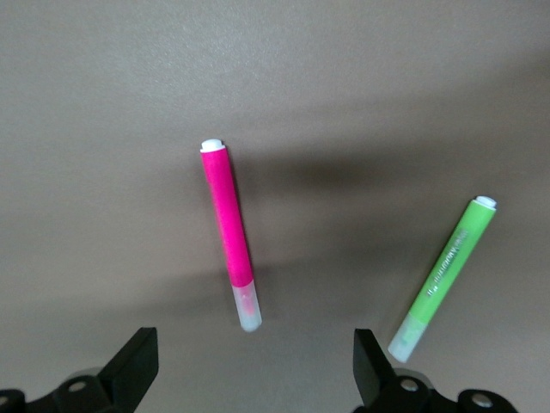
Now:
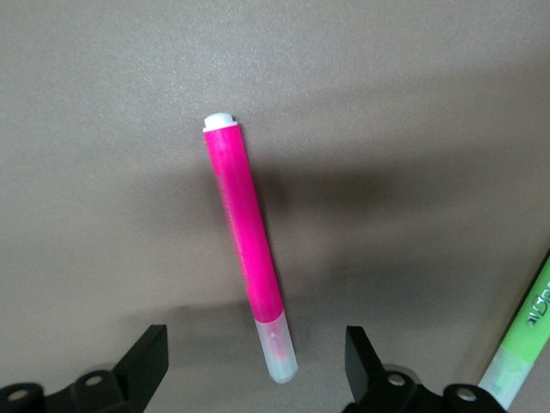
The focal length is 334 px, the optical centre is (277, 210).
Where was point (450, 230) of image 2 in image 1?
[373, 228]
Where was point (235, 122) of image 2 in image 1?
[223, 146]
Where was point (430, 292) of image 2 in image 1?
[358, 272]
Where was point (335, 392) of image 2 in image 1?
[289, 342]
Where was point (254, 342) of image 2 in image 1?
[231, 302]
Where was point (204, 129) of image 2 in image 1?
[201, 150]
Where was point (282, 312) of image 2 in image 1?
[251, 280]
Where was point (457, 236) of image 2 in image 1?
[378, 232]
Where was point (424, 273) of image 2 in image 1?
[355, 257]
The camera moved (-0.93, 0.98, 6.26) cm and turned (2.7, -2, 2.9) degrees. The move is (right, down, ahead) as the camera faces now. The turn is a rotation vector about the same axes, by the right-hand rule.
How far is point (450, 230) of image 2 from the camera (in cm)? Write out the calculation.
Same point in image 1: (373, 228)
Lens distortion: small
Corrected for the turn = (373, 228) rotated by (-2.7, 2, -2.9) degrees = (387, 239)
Disparity in x = 387 - 450 = -63 px
Pixels from centre = 387 - 277 = 110 px
Depth = (focal length * move right - pixels from centre * move ahead) / disparity = (334 * (-0.93) - 110 * 6.26) / (-63) = (-310.62 - 688.6) / (-63) = -999.22 / (-63) = 15.9 cm
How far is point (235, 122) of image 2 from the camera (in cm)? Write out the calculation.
Same point in image 1: (223, 146)
Lens distortion: small
Corrected for the turn = (223, 146) rotated by (-2.7, 2, -2.9) degrees = (233, 165)
Disparity in y = 165 - 122 = 43 px
Pixels from centre = 165 - 210 = -45 px
Depth = (focal length * move down - pixels from centre * move ahead) / disparity = (334 * 0.98 - (-45) * 6.26) / 43 = (327.32 - (-281.7)) / 43 = 609.02 / 43 = 14.2 cm
